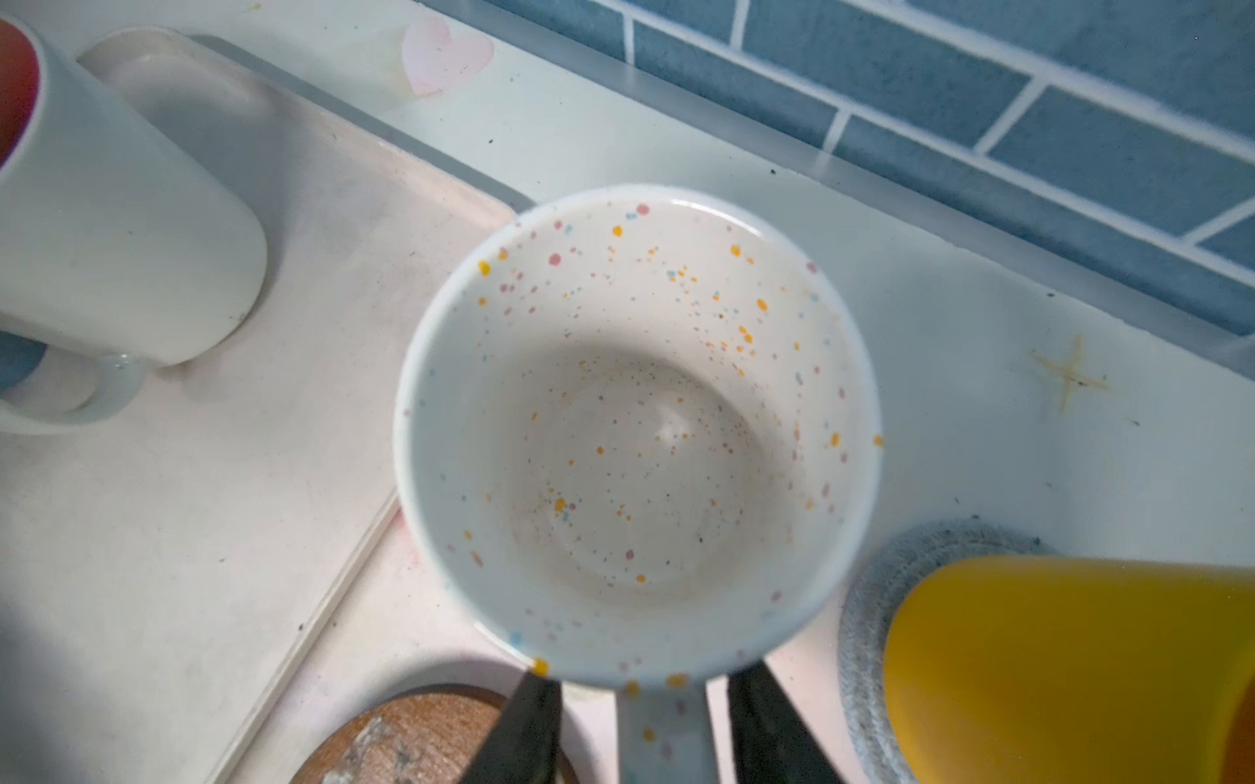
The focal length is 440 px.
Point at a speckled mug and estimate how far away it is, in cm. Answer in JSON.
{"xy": [638, 435], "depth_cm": 16.6}
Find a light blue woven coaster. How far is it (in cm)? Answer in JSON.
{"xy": [863, 624], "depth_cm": 16.4}
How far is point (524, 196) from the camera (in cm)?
21.4
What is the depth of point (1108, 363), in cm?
19.0
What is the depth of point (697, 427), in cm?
16.3
